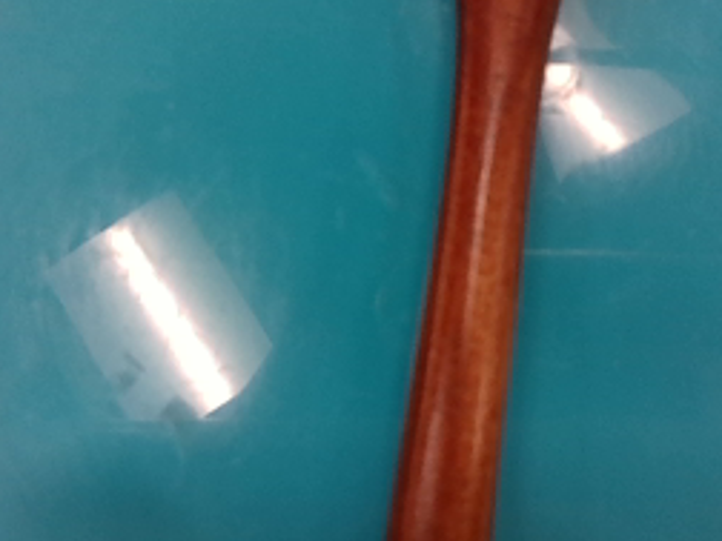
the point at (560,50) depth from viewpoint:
4 in
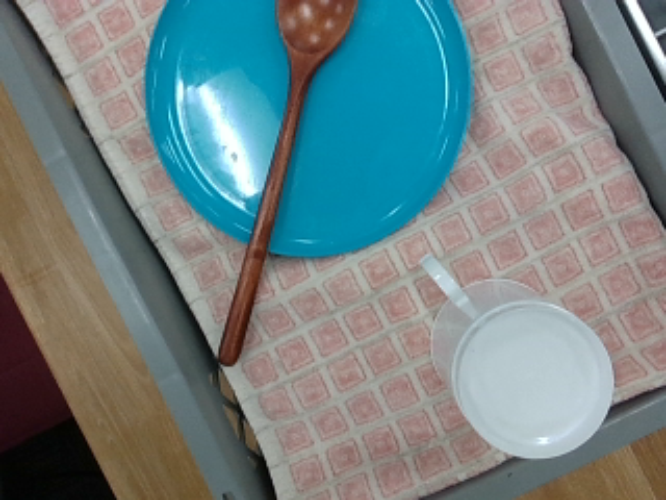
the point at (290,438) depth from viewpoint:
14 in
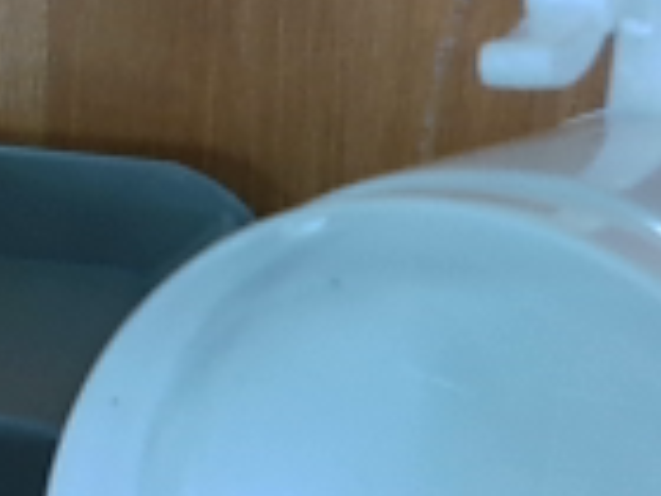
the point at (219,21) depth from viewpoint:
9 in
